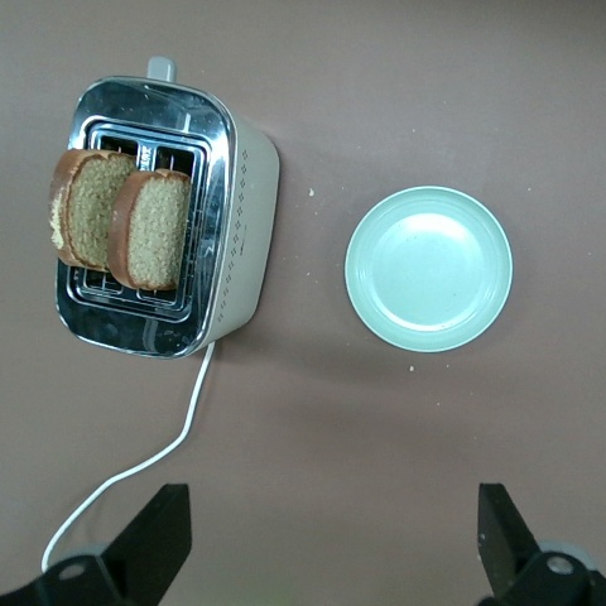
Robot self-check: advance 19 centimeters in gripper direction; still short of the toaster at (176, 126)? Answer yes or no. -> Yes.
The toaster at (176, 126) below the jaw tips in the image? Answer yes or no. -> No.
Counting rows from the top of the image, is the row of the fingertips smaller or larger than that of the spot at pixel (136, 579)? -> Smaller.
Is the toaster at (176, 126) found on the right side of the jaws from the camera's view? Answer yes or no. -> No.
